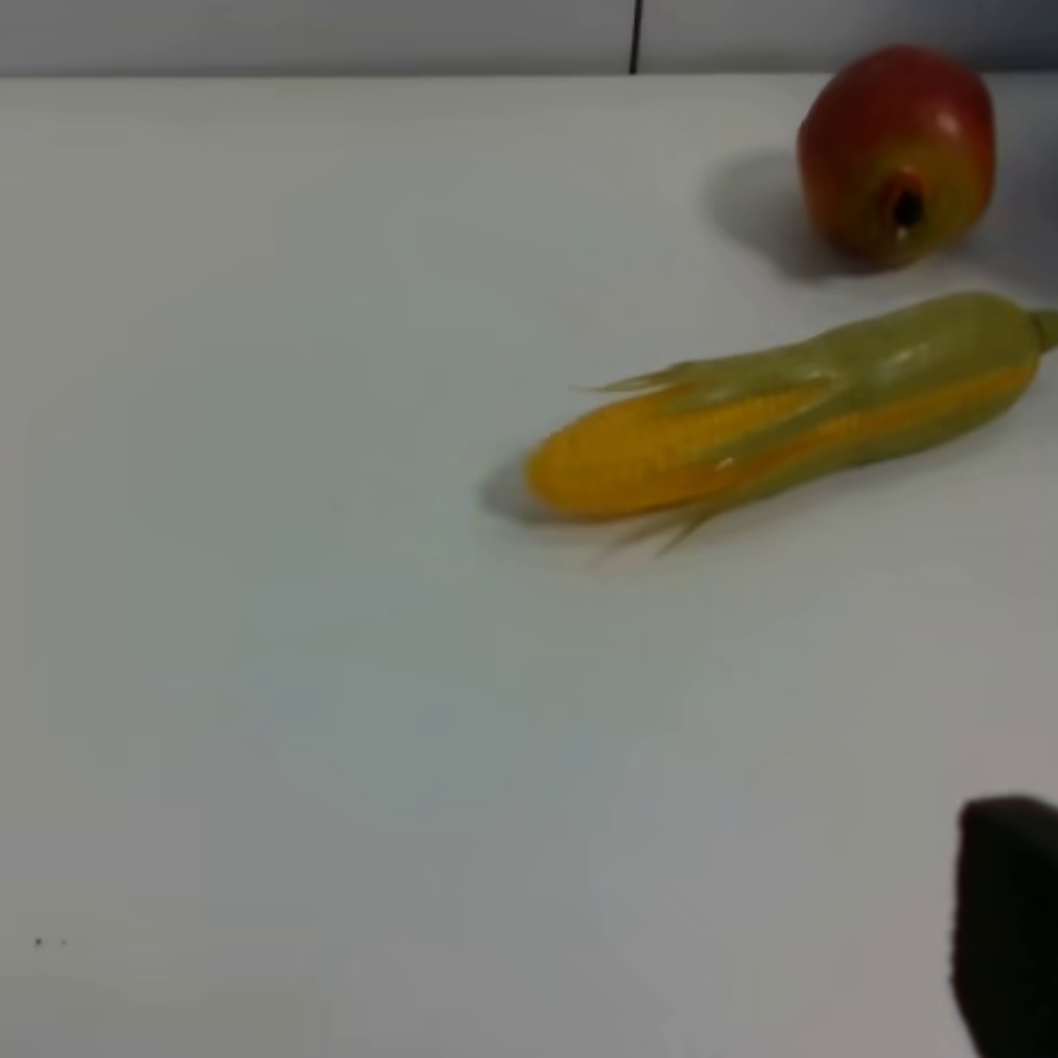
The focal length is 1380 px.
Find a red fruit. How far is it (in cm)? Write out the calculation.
Pixel: (896, 138)
Edge pixels: (897, 46), (897, 264)
Size in pixels = 264 - 46 = 218 px
Actual size ≈ 7.3 cm
Depth = focal length * actual size / size in pixels = 1380 * 7.3 / 218 = 46.2 cm
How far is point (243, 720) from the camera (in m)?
0.393
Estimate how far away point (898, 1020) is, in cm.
33.3
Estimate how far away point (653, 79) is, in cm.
60.4
